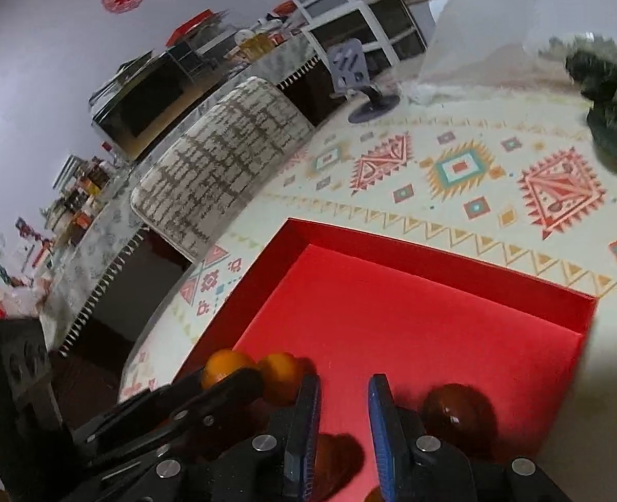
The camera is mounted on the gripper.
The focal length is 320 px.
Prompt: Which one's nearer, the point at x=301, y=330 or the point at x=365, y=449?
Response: the point at x=365, y=449

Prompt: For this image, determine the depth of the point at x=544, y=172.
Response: roughly 7.4 in

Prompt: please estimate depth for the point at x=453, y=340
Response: roughly 6.0 in

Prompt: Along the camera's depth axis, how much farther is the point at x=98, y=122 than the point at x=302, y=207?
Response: roughly 23.4 in

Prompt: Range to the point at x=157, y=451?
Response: roughly 3.7 in

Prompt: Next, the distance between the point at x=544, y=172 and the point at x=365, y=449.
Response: roughly 9.2 in

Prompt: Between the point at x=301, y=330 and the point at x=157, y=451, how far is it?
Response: roughly 5.6 in

